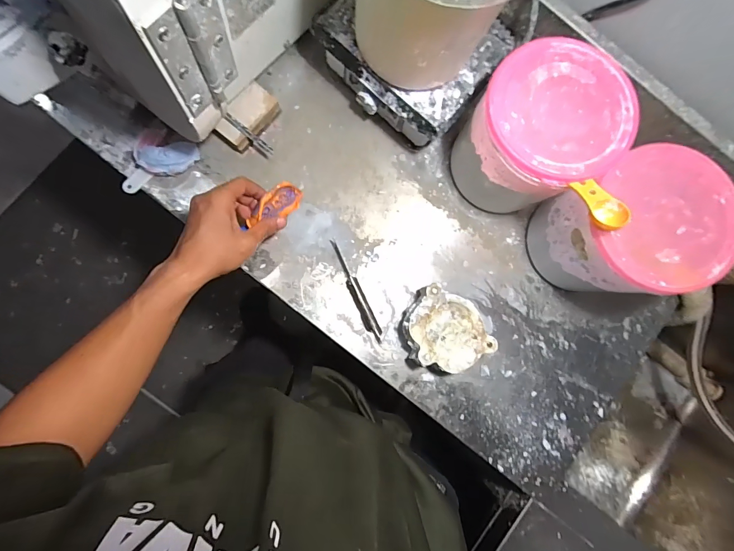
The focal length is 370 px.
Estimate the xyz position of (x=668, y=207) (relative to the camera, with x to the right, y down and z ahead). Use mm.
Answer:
(311, -70, 377)

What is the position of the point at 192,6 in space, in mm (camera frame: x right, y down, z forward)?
(-129, -199, 271)

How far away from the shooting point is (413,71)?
0.40 meters

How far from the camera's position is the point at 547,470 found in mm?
511

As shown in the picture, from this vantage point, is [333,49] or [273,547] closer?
[273,547]

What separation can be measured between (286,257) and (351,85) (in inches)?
9.97

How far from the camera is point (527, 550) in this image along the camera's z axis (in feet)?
1.64

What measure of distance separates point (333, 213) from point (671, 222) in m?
0.39

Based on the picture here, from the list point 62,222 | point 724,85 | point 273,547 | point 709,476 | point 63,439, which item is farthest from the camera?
point 62,222

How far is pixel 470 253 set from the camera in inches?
21.00

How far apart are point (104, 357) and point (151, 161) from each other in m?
0.27

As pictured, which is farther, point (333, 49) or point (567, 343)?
point (567, 343)

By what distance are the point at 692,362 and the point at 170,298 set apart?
814mm

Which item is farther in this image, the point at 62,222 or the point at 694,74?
the point at 62,222

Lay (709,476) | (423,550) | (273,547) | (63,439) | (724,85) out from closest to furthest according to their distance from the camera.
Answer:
1. (273,547)
2. (63,439)
3. (423,550)
4. (724,85)
5. (709,476)

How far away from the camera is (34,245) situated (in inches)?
49.97

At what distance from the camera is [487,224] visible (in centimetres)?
53.6

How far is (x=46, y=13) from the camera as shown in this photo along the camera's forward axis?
0.32 m

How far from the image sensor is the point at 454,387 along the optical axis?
1.685 feet

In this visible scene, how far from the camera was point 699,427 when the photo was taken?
78.2 cm

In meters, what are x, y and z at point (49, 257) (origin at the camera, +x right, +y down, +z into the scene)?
(-1.112, -0.064, 1.281)

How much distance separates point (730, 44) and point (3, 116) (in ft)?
7.14

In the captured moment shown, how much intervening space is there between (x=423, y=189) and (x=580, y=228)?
0.21m
